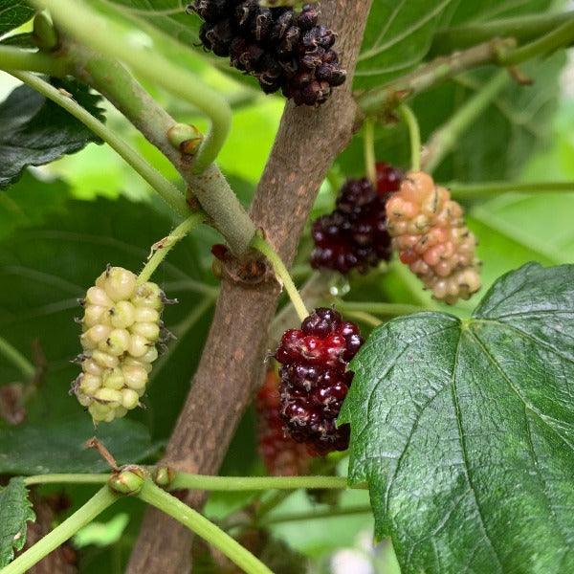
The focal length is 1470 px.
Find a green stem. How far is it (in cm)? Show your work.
Position in the image: (253, 482)
Opposite edges: (173, 482), (345, 482)
Span in pixels = 345 − 173 = 172 px
Actual span ≈ 2.8 cm
Depth = focal length × actual span / span in pixels = 1470 × 2.8 / 172 = 23.9 cm
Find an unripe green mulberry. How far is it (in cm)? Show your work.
Position in the image: (118, 343)
Opposite edges: (104, 420), (129, 271)
Span in pixels = √((129 − 104)² + (420 − 271)²) = 151 px
Actual span ≈ 2.3 cm
Depth = focal length × actual span / span in pixels = 1470 × 2.3 / 151 = 22.4 cm
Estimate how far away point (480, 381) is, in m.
0.23
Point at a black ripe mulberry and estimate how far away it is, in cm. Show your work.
Position in the image: (318, 379)
Opposite edges: (312, 452), (321, 308)
Span in pixels = √((321 − 312)² + (452 − 308)²) = 144 px
Actual span ≈ 2.2 cm
Depth = focal length × actual span / span in pixels = 1470 × 2.2 / 144 = 22.5 cm
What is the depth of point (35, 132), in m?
0.26
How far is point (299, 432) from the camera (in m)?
0.23
